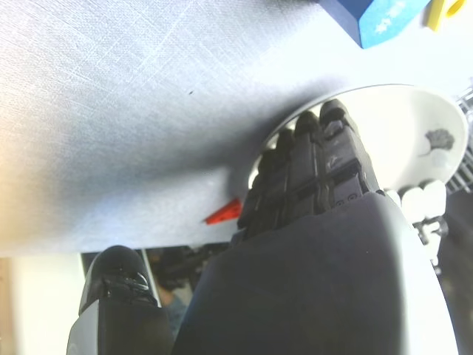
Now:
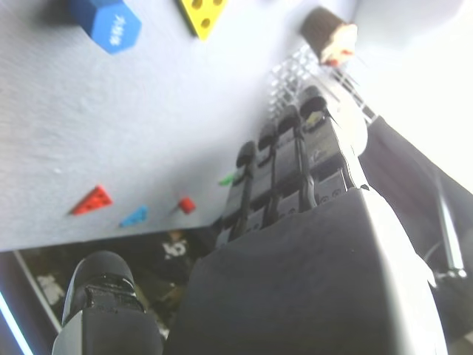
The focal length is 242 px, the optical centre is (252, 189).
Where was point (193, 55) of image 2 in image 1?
[409, 57]
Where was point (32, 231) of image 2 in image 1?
[167, 234]
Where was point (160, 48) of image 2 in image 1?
[381, 45]
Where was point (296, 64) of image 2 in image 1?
out of view
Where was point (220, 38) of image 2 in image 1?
[452, 34]
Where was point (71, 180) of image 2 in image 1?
[217, 192]
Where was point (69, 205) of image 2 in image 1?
[205, 214]
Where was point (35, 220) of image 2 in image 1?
[174, 225]
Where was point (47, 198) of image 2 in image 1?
[191, 207]
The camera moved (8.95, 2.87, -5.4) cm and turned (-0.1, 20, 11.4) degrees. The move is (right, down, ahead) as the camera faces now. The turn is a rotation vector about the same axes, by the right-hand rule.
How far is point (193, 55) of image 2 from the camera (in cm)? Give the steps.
Same point in image 1: (409, 57)
Lens distortion: small
Corrected for the turn = (409, 57) rotated by (0.1, -20, -11.4) degrees = (284, 56)
Disparity in x = 284 − 193 = 91 px
Pixels from centre = 284 − 252 = 32 px
Depth = (focal length × move right − pixels from centre × move ahead) ÷ disparity = (242 × 8.95 − 32 × (-5.4)) ÷ 91 = (2165.9 − (-172.8)) ÷ 91 = 2338.7 ÷ 91 = 25.7 cm
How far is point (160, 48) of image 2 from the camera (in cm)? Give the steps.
Same point in image 1: (381, 45)
Lens distortion: small
Corrected for the turn = (381, 45) rotated by (0.1, -20, -11.4) degrees = (260, 45)
Disparity in x = 260 − 160 = 100 px
Pixels from centre = 260 − 252 = 8 px
Depth = (focal length × move right − pixels from centre × move ahead) ÷ disparity = (242 × 8.95 − 8 × (-5.4)) ÷ 100 = (2165.9 − (-43.2)) ÷ 100 = 2209.1 ÷ 100 = 22.1 cm
